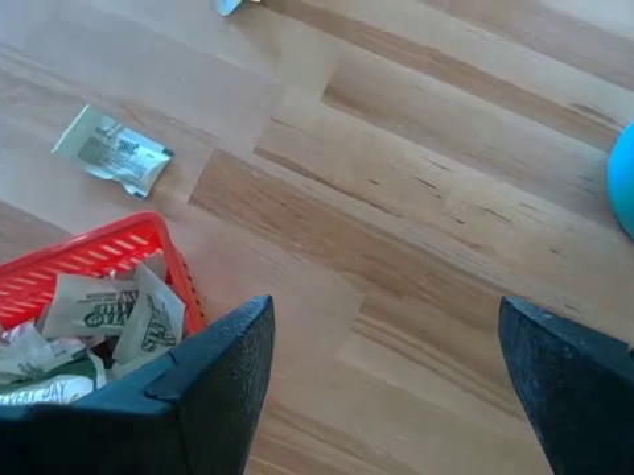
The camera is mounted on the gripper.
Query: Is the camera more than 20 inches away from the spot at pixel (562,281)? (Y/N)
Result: N
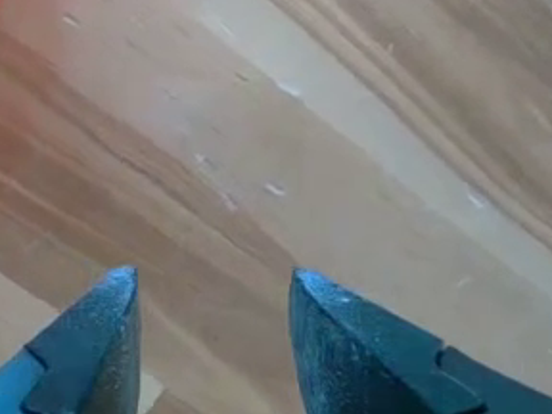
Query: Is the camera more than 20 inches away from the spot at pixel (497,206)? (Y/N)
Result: N
